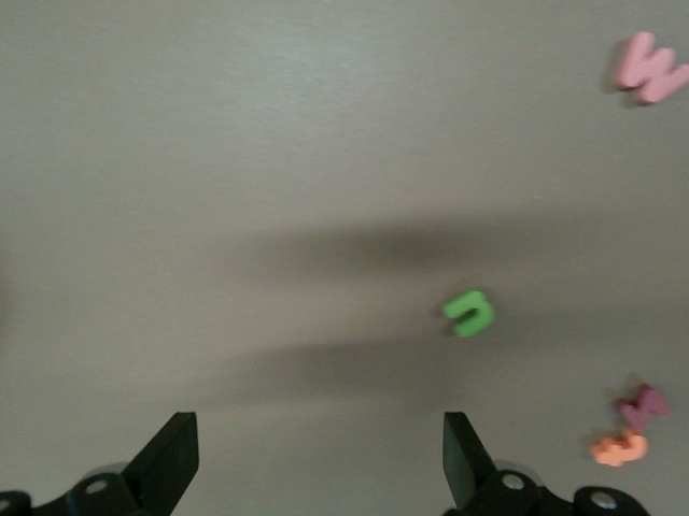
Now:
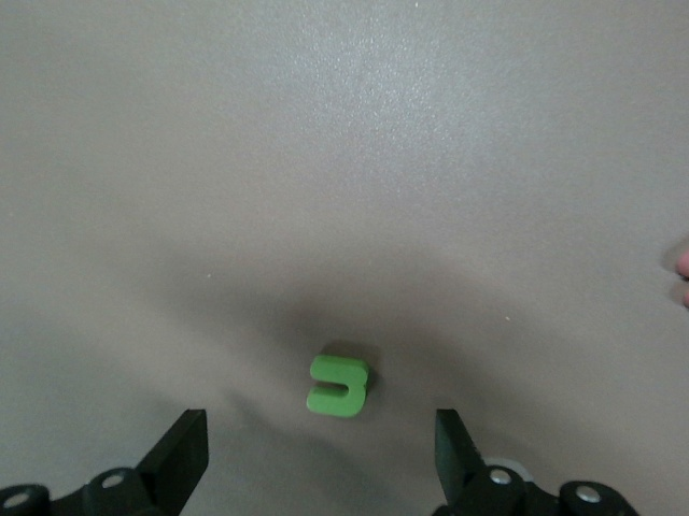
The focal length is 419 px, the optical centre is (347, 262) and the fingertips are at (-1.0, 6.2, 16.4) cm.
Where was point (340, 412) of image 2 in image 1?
[482, 326]
